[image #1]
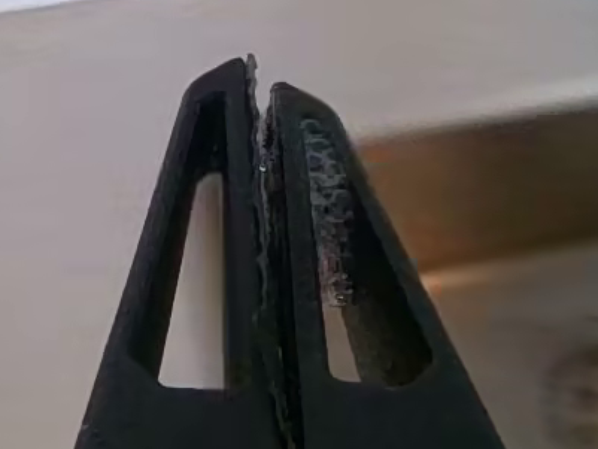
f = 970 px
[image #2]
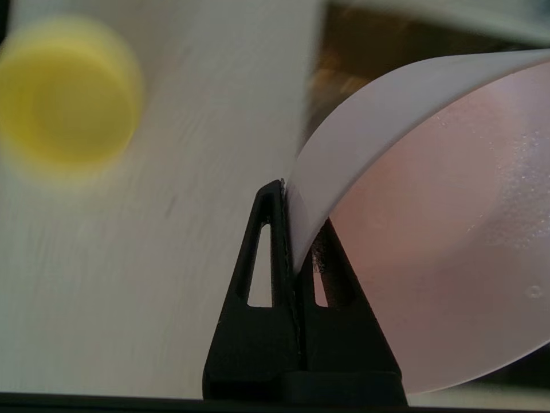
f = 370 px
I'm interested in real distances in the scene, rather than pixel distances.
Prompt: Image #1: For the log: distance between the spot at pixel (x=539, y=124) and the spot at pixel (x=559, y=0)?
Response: 6.4 cm

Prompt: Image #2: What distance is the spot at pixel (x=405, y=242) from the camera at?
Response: 17.7 cm

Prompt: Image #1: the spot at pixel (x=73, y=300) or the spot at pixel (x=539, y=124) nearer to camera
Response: the spot at pixel (x=73, y=300)

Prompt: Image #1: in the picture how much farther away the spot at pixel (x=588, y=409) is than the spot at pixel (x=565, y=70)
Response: 14.5 cm

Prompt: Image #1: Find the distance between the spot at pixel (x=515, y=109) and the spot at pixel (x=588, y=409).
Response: 23.6 cm

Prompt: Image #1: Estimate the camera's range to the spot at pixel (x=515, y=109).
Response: 46.7 cm

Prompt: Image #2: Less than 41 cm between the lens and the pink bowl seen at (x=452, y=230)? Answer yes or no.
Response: yes

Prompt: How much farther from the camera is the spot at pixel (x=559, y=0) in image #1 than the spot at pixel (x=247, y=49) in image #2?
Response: 10.8 cm

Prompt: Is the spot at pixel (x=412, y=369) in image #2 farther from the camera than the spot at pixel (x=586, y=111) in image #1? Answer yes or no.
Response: no

